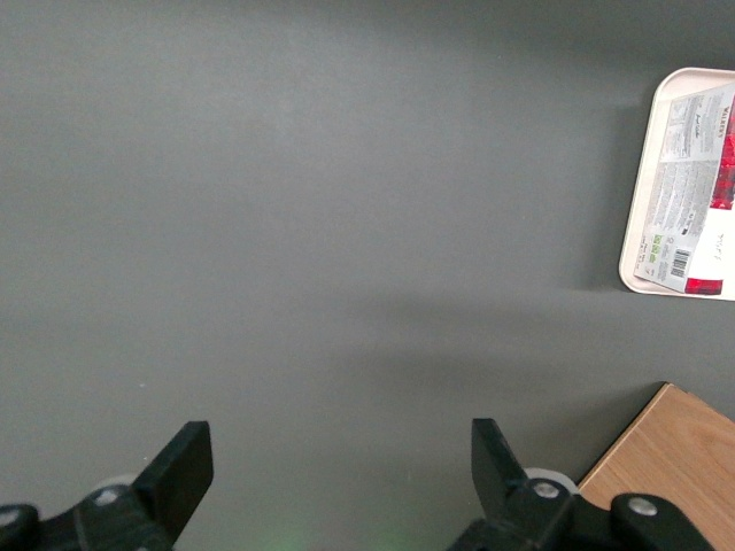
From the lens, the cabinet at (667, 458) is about 53.1 centimeters away.
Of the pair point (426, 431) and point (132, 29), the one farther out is point (426, 431).
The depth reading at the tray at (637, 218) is 54.5 centimeters.
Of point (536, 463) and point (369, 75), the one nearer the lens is point (369, 75).
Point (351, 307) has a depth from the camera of 57.6 centimeters.
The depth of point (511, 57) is 50.7 centimeters.
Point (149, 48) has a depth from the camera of 50.7 centimeters.
